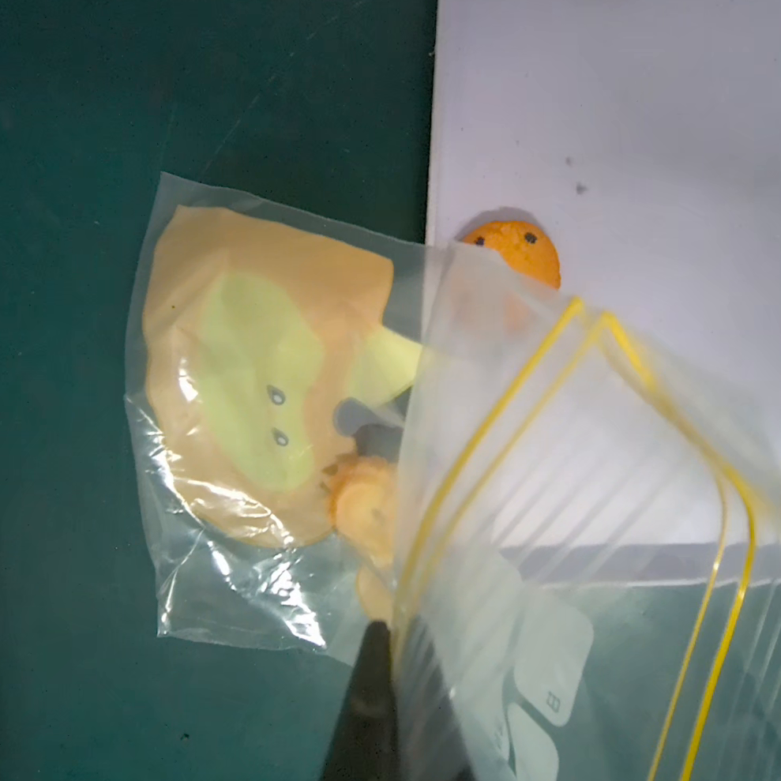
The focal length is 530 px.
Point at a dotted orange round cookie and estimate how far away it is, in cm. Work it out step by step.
Position in the image: (513, 238)
Opposite edges: (481, 225), (559, 264)
Size in pixels = √((559 - 481)² + (264 - 225)²) = 87 px
Real size ≈ 3.2 cm
Distance from the camera = focal length · real size / size in pixels = 530 · 3.2 / 87 = 19.5 cm
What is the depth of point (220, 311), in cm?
16.1
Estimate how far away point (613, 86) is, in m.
0.19
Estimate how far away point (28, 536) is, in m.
0.21
